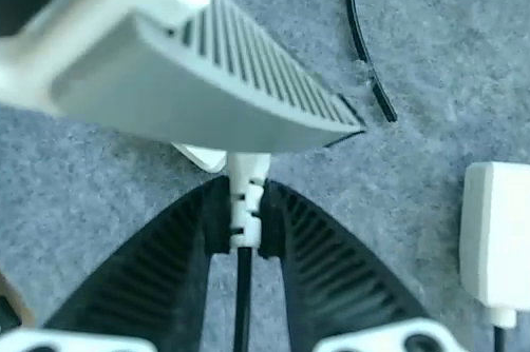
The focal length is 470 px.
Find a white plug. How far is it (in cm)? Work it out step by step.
Position in the image: (505, 210)
Opposite edges: (497, 325), (507, 163)
Apparent span = √((507 - 497)² + (325 - 163)²) = 162 px
Real span ≈ 5.6 cm
Depth = focal length · real span / apparent span = 470 · 5.6 / 162 = 16.2 cm
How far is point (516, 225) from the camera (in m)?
0.157
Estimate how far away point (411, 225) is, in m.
0.185
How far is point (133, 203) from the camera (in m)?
0.190
